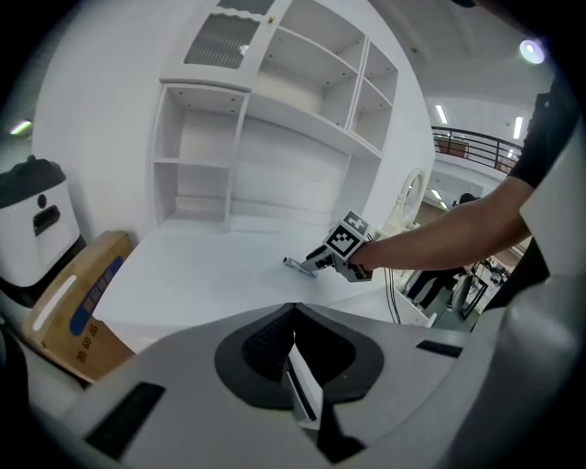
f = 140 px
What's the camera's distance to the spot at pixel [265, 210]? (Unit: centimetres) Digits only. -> 76.4
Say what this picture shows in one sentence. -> A wide-angle view from a gripper shows a white desk with shelves above it, while a person's arm reaches in from the right with a device bearing black-and-white markers.
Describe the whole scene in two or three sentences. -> A white desk with built-in shelves stands against a white wall, with a cardboard box and a black-and-white appliance or container to its left. On the right, an arm extends over the desk holding a device covered in black-and-white square markers. Behind it is a large indoor space with ceiling lights, a railed upper level and another person in dark clothes.
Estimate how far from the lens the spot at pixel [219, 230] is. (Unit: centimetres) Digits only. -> 51.5
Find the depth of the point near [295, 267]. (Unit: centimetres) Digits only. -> 42.1
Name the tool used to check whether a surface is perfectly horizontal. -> A spirit level
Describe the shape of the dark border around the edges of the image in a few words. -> Rounded, like a fisheye vignette
